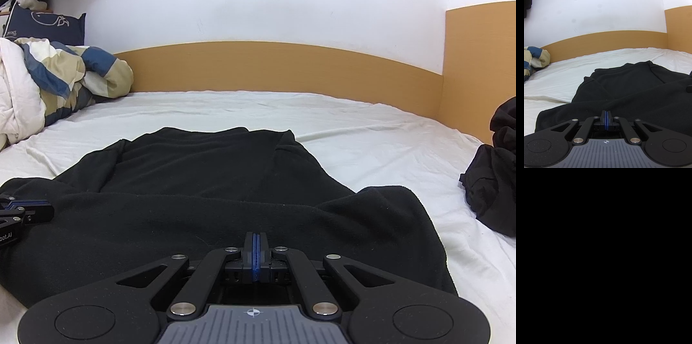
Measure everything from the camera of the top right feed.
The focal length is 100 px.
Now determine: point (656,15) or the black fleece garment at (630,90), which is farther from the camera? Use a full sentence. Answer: Given point (656,15) and the black fleece garment at (630,90), the farther one from the lens is point (656,15).
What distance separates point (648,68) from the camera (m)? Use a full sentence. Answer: From where the picture was taken, point (648,68) is about 0.40 m away.
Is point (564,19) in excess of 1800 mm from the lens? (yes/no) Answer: No.
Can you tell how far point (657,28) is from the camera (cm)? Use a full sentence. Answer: Point (657,28) appears at a camera distance of 96 cm.
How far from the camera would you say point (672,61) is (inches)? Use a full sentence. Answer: The estimated depth of point (672,61) from the camera is 21 in.
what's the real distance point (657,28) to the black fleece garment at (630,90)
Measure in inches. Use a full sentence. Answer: Point (657,28) and the black fleece garment at (630,90) sit about 46 in from each other.
